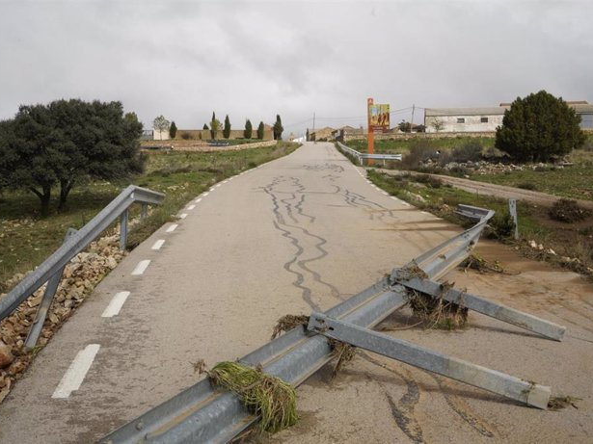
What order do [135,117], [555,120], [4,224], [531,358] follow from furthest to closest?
[555,120] > [135,117] > [4,224] > [531,358]

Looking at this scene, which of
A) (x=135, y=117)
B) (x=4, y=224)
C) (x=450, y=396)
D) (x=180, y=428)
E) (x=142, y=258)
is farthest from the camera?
(x=135, y=117)

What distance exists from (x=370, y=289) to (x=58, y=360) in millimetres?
2672

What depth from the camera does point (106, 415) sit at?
158 inches

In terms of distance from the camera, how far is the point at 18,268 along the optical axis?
12550mm

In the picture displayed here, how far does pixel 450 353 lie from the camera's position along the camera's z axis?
517 cm

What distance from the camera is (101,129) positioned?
1232 inches

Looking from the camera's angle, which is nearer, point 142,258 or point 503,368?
point 503,368

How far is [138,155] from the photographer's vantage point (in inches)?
1308

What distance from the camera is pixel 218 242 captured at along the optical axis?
10960 millimetres

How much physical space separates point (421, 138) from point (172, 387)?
76204mm

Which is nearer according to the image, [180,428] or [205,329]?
[180,428]

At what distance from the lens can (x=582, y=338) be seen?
5.69 m

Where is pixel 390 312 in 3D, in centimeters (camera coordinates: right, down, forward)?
(84, 81, 548)

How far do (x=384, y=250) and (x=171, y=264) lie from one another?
346cm

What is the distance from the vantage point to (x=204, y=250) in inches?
398

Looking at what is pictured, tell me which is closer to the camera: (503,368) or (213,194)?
(503,368)

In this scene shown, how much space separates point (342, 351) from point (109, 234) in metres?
11.4

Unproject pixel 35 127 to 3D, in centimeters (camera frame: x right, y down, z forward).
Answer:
(-1264, -457, 2999)

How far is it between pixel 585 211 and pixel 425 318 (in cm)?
1357

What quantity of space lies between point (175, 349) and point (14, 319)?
226cm

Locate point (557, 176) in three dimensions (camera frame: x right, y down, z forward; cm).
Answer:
(1475, -256, 3466)

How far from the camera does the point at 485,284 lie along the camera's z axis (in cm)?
786
